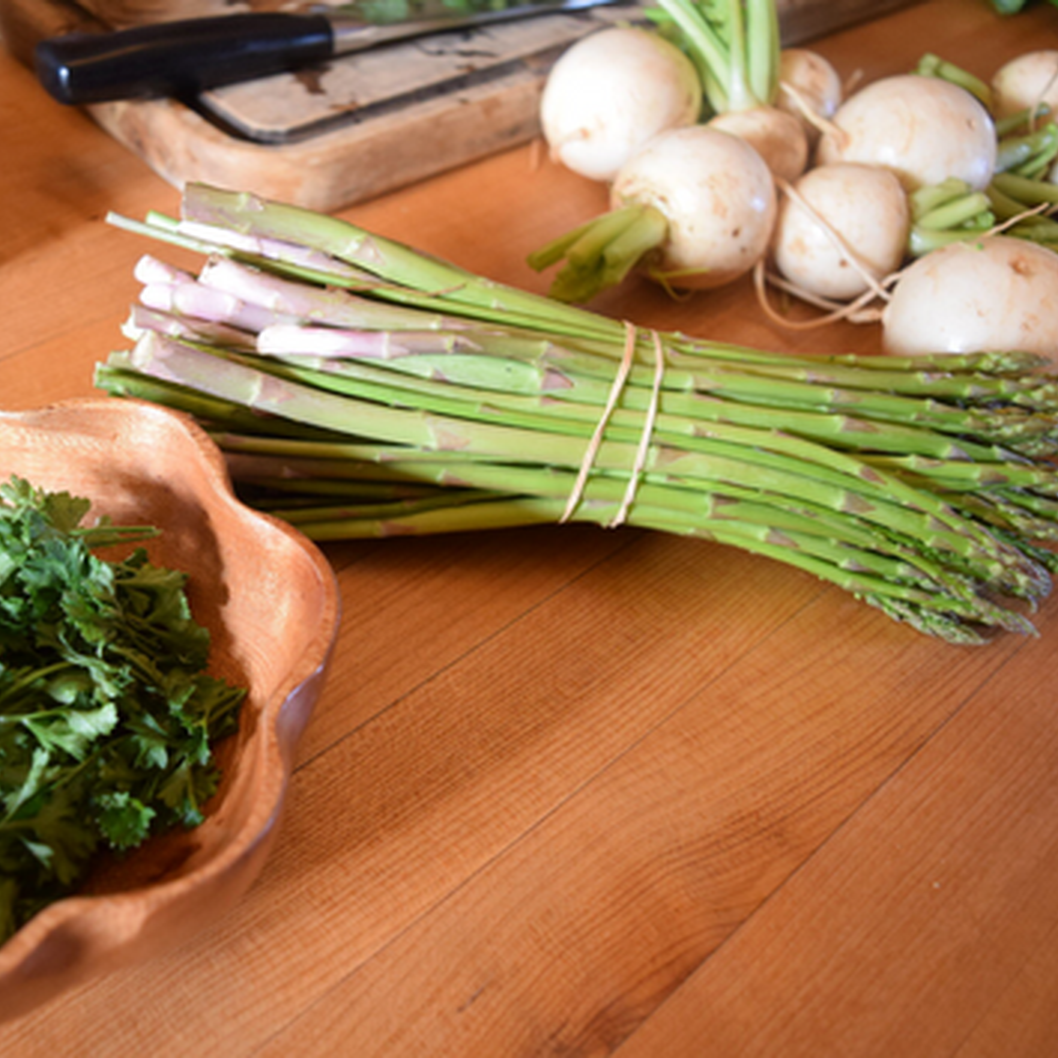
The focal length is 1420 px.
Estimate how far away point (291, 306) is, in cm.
35.3
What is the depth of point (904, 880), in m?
0.32
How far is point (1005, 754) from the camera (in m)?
0.35
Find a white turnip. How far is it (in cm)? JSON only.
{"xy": [993, 303], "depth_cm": 40.0}
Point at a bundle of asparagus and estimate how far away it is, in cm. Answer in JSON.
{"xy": [608, 419], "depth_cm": 35.2}
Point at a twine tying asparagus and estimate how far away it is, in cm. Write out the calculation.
Position in the image: (602, 431)
Edge pixels: (560, 524), (653, 333)
Size in pixels = √((653 - 560)² + (524 - 333)²) = 212 px
Actual size ≈ 5.2 cm
Depth = focal length × actual size / size in pixels = 1420 × 5.2 / 212 = 34.8 cm
